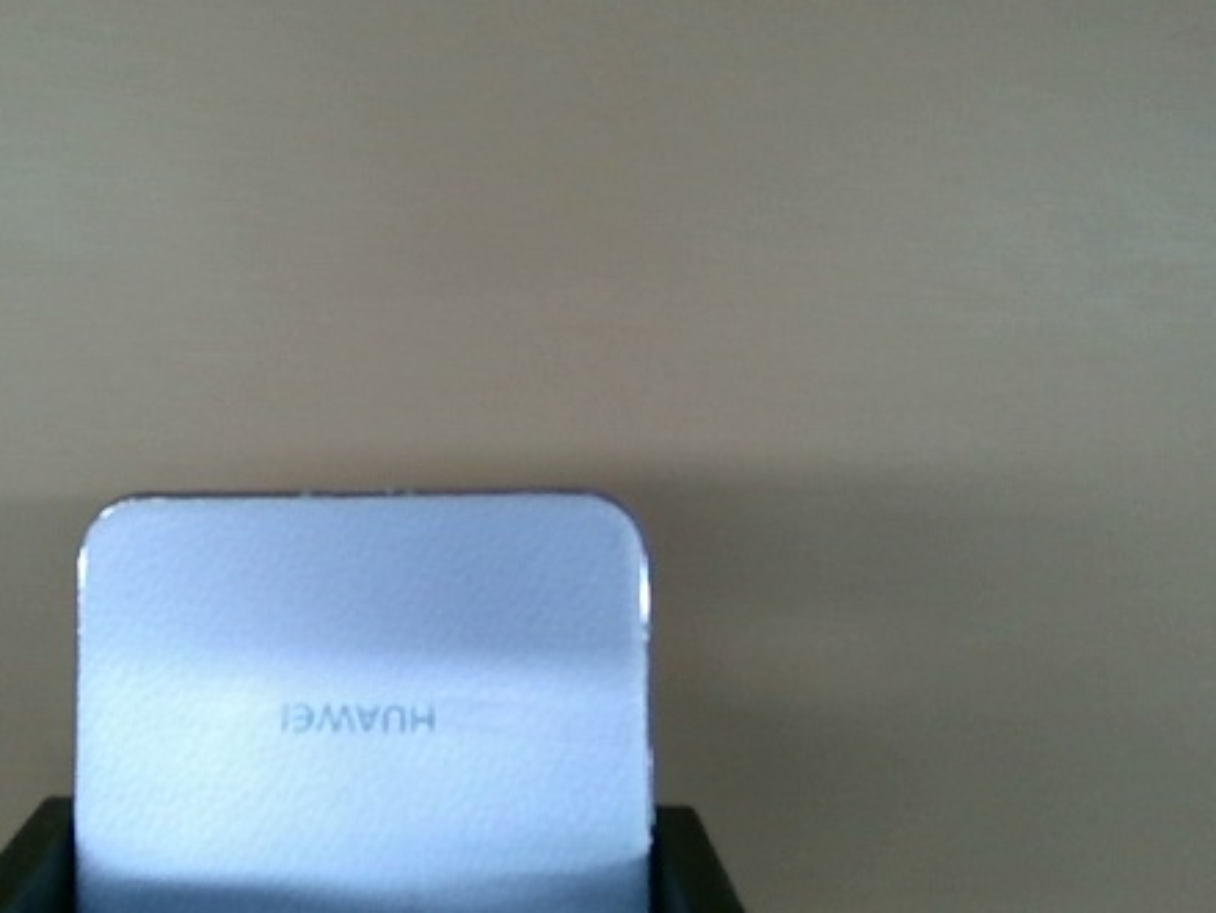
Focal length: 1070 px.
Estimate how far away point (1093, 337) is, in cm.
24.0
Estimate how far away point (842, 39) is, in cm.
23.0
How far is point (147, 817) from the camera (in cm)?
13.6
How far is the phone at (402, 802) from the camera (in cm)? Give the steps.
Actual size ≈ 7.4 cm
Endpoints: (75, 802), (652, 802)
Size in the image = 652 − 75 = 577 px
Depth = focal length × actual size ÷ size in the image = 1070 × 7.4 ÷ 577 = 13.7 cm
